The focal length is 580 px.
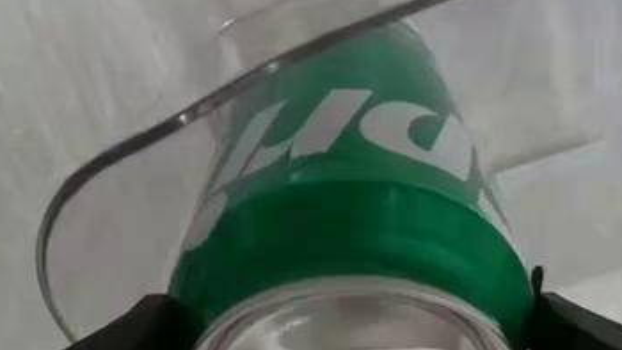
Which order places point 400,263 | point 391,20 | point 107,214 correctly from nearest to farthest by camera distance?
point 400,263
point 391,20
point 107,214

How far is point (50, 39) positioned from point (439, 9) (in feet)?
0.412

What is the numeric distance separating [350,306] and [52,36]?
5.94 inches

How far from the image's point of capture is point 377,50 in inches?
7.05

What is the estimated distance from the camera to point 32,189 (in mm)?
215

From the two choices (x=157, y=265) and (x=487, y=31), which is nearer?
(x=487, y=31)

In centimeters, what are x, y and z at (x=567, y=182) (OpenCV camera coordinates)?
(9.7, 0.3, 22.0)

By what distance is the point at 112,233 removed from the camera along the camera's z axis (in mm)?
226

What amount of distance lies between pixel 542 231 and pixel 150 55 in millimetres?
162

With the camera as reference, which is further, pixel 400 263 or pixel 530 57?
pixel 530 57

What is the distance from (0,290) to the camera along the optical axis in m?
0.237

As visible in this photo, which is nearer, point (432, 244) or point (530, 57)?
point (432, 244)

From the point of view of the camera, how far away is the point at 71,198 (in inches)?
8.56

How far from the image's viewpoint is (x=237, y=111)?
0.195m

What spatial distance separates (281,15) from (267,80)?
0.021 meters

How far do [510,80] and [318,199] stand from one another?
5.28 inches

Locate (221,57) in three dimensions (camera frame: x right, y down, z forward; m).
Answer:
(-0.030, -0.038, 0.194)

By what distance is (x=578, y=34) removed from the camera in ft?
0.638

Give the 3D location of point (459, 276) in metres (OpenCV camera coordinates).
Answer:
(0.023, 0.016, 0.088)

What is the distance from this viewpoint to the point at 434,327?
8.9 centimetres

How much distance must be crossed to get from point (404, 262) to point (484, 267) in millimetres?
15

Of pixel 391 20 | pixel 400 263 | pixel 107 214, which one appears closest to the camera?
pixel 400 263

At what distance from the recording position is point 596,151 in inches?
8.44
